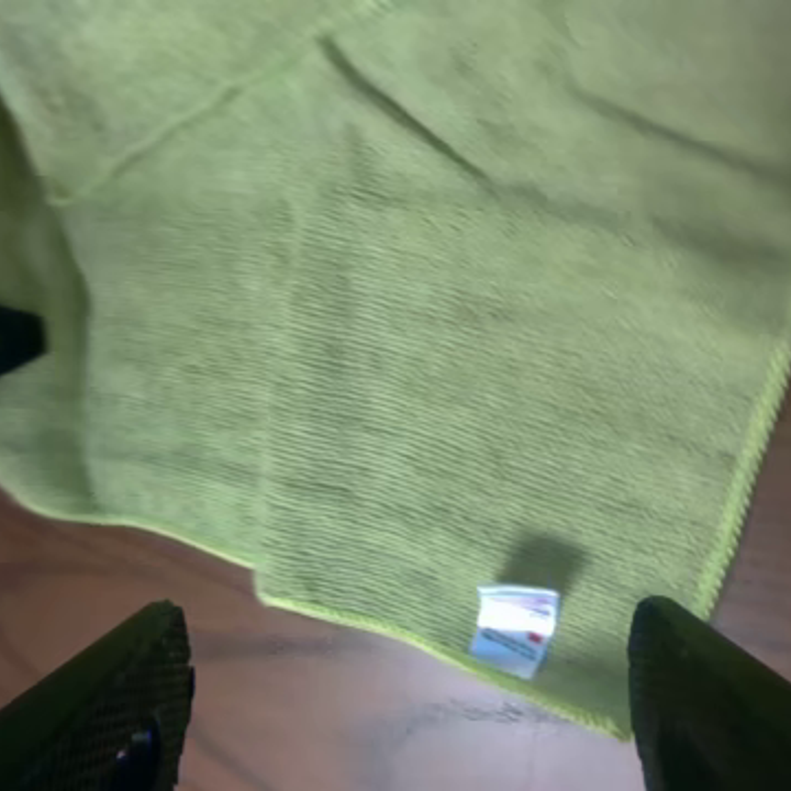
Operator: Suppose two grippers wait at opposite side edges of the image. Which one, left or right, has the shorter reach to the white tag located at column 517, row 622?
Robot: right
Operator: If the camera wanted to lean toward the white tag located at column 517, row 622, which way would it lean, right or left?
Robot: right
